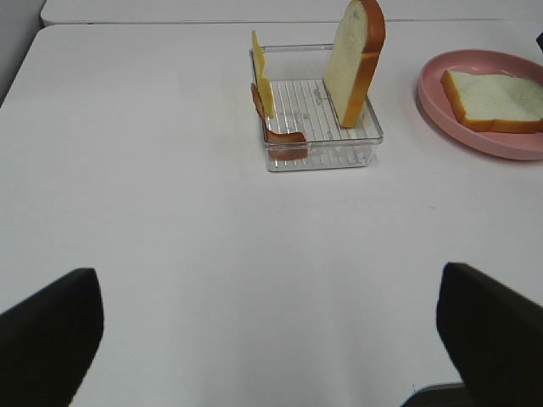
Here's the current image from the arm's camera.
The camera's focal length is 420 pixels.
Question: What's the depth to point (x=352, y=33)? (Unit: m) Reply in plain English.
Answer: Around 0.488 m.

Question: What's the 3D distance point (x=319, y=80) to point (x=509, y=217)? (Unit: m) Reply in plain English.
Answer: I'd say 0.301 m.

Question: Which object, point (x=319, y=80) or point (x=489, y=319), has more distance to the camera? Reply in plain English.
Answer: Point (x=319, y=80).

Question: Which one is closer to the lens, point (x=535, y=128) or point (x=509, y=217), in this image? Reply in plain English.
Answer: Point (x=509, y=217) is nearer.

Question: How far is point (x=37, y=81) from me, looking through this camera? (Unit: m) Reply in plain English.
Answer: It's roughly 0.568 m from the lens.

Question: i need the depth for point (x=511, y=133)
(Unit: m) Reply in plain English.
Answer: I'd estimate 0.534 m.

